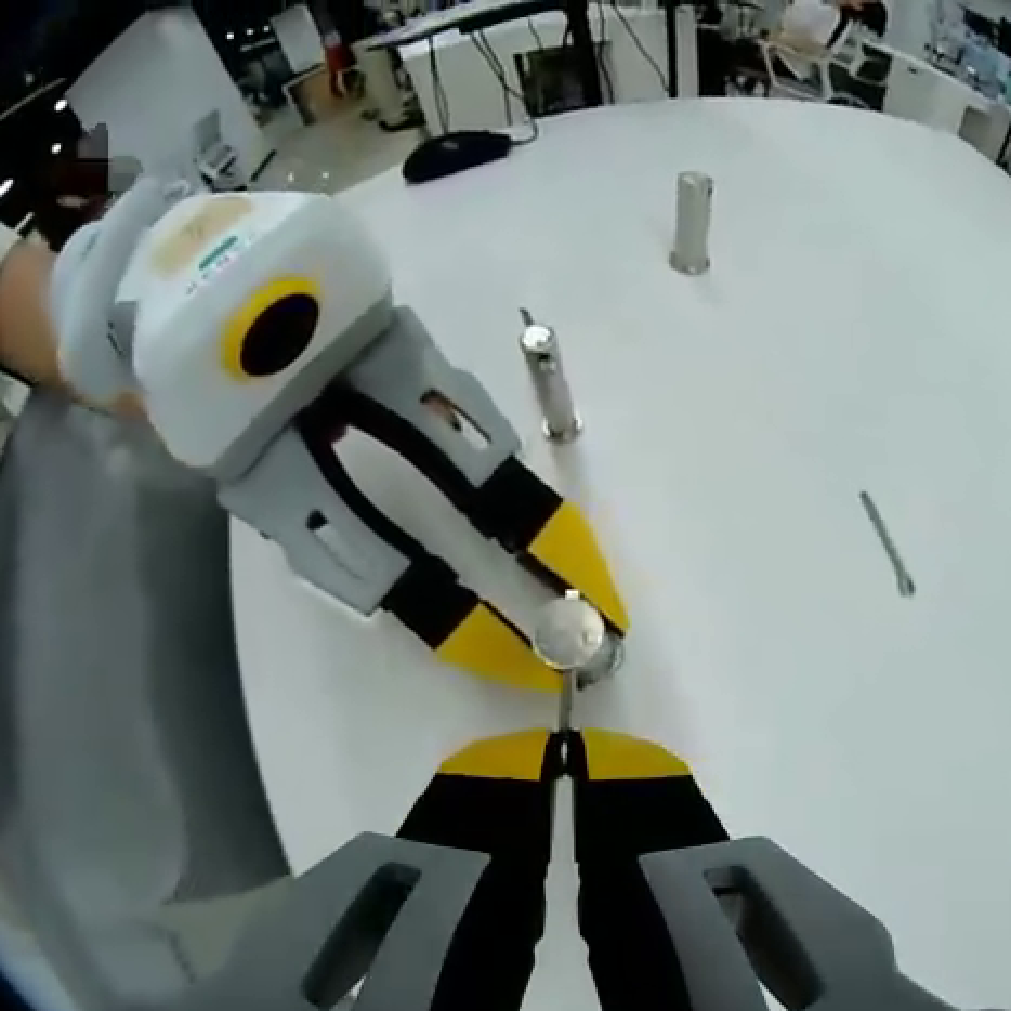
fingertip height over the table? 44 mm
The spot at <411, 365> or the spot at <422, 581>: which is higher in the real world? the spot at <411, 365>
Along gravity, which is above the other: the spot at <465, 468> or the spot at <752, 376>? the spot at <465, 468>
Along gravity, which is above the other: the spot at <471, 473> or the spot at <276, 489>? the spot at <276, 489>
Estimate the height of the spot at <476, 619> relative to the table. 56 mm
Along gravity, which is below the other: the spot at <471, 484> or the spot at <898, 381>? the spot at <898, 381>
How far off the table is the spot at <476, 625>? 55 mm
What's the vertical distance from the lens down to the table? 182 mm
